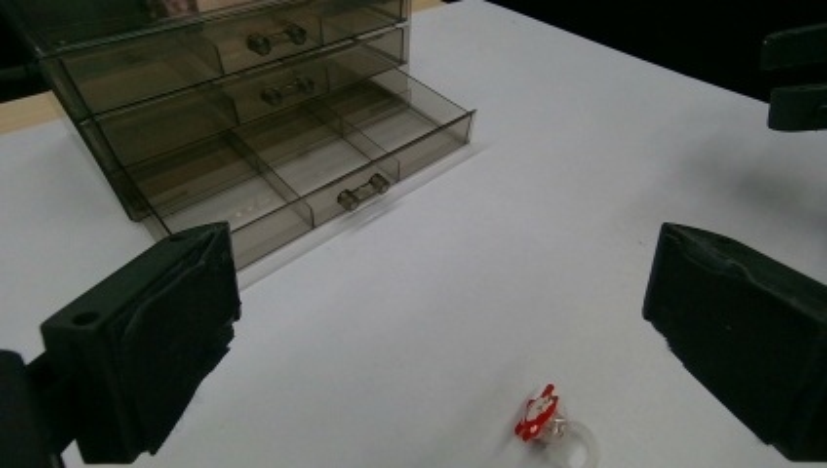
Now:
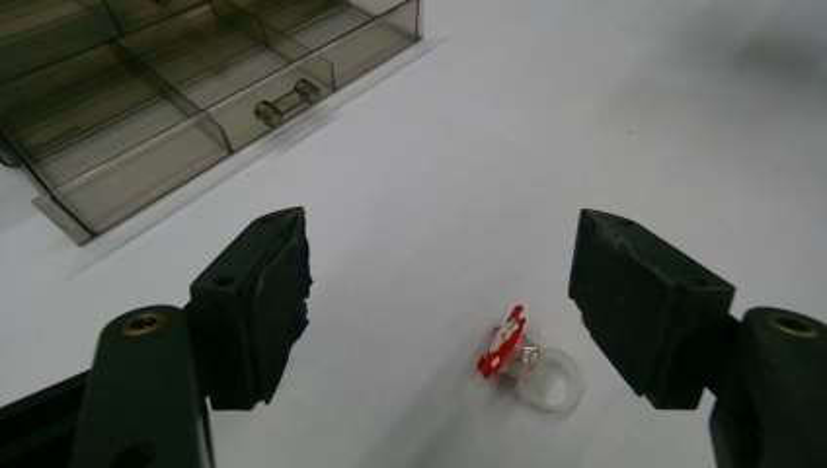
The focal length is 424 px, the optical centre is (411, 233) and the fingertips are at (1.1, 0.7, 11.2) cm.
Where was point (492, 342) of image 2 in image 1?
[528, 412]
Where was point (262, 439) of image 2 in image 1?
out of view
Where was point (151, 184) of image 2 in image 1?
[250, 249]
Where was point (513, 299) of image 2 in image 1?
[545, 378]
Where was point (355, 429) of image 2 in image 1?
out of view
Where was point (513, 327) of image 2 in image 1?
[548, 402]
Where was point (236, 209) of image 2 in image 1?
[315, 278]
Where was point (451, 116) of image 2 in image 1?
[493, 214]
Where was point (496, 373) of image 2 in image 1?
[533, 438]
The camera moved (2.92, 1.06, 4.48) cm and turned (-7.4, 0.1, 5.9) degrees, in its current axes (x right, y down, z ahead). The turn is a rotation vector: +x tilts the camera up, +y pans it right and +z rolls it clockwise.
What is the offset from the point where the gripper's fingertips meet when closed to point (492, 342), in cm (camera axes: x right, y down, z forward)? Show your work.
Same point in image 1: (528, 412)
Lens distortion: small
Without the rotation = (528, 412) rotated by (7.4, -0.1, -5.9) degrees = (537, 338)
Shift in x = 537 − 492 = 45 px
Pixels from centre = 537 − 411 = 126 px
Depth = (focal length × move right − pixels from centre × move ahead) / shift = (424 × 2.92 − 126 × 4.48) / 45 = (1238.08 − 564.48) / 45 = 673.6 / 45 = 15.0 cm
Right of the camera = (x − centre x) × depth / focal length = (492 − 411) × 15.0 / 424 = 2.9 cm
Down from the camera = (y − centre y) × depth / focal length = (342 − 233) × 15.0 / 424 = 3.9 cm
Offset = (right, down, depth) − fingertips = (2.9, 3.9, 15.0) − (1.1, 0.7, 11.2) = (1.8, 3.2, 3.8) cm
Between the fingers? no
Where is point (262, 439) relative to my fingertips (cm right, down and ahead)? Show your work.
Same point in image 1: out of view, so can't triangulate
Depth by eye ≈ 13.6 cm
Right of the camera = (x − centre x) × depth / focal length = (262 − 411) × 13.6 / 424 = -4.8 cm
Down from the camera = (y − centre y) × depth / focal length = (439 − 233) × 13.6 / 424 = 6.6 cm
Offset = (right, down, depth) − fingertips = (-4.8, 6.6, 13.6) − (1.1, 0.7, 11.2) = (-5.9, 5.9, 2.4) cm
Between the fingers? no
